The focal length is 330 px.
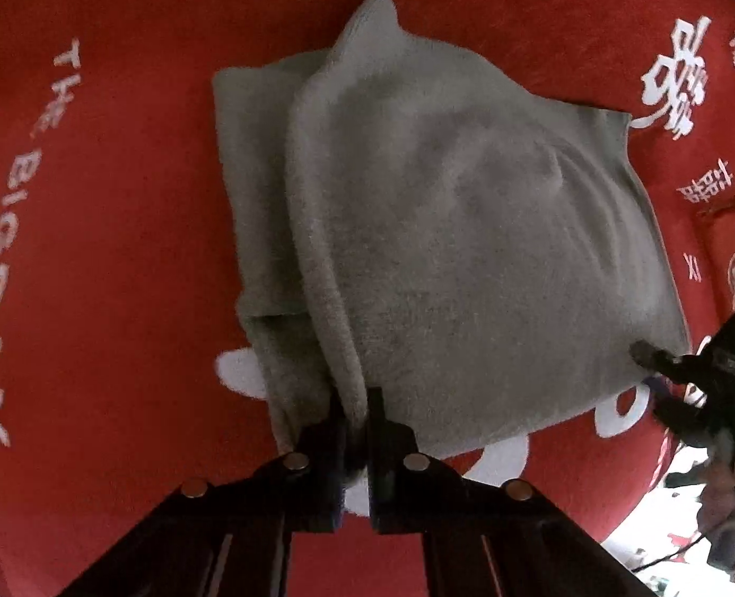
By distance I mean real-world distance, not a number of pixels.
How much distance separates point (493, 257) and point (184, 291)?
0.162 meters

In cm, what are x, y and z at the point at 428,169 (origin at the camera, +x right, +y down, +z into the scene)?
(3.4, -7.1, 16.9)

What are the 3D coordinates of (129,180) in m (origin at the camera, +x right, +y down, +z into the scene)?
(-0.129, -0.066, 0.136)

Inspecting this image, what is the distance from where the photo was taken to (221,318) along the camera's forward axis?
0.142 meters

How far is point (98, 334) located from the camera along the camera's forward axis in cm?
12.2

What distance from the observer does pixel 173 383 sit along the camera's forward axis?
0.131 meters

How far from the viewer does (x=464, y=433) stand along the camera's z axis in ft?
0.501

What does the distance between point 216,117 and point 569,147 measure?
0.875ft

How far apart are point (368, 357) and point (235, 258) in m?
0.078

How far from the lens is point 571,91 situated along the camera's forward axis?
0.226m

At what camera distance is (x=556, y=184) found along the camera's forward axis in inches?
7.92

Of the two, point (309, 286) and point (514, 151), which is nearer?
point (309, 286)

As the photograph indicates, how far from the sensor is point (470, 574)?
4.1 centimetres

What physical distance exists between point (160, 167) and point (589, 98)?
37.2 centimetres

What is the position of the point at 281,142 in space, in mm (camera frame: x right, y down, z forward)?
(-44, -82, 155)

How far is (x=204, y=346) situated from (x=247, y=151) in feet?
0.329

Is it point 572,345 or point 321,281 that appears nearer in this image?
point 321,281

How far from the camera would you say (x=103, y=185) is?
13.0 cm

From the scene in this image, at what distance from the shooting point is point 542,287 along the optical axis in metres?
0.182

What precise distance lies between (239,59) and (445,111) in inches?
5.57
